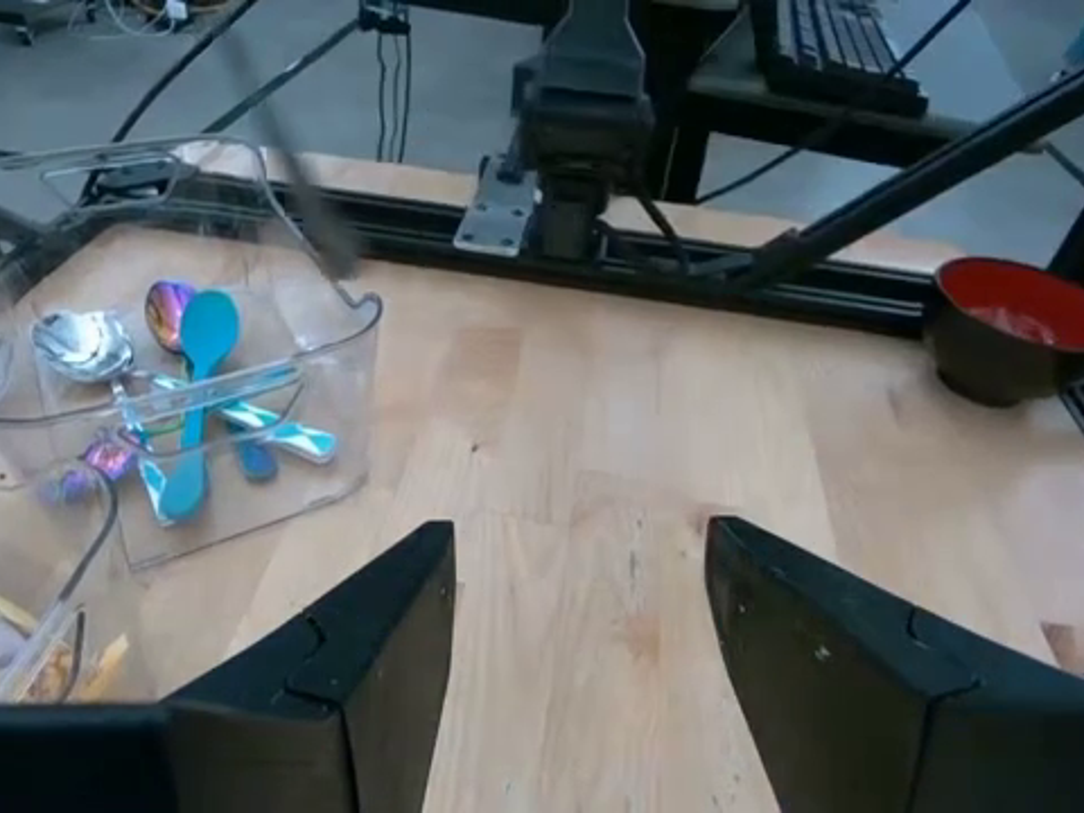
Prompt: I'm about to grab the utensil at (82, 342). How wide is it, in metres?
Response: around 0.056 metres

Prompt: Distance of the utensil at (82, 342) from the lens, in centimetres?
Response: around 42.5 centimetres

